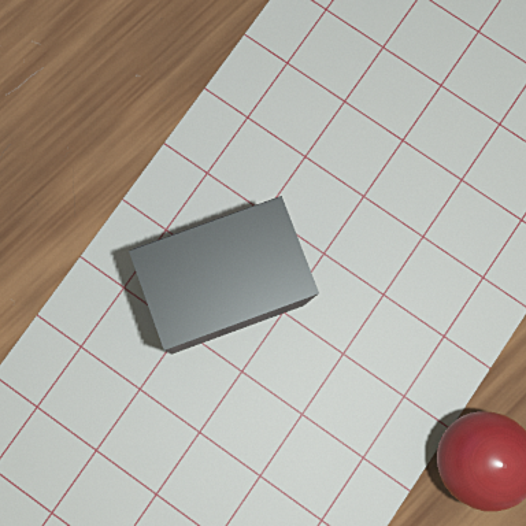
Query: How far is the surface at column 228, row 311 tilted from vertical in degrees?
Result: 90
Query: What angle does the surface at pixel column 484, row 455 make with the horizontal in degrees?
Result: 24
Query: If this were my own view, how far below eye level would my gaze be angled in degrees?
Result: 81
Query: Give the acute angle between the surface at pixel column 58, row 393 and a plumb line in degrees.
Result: 90
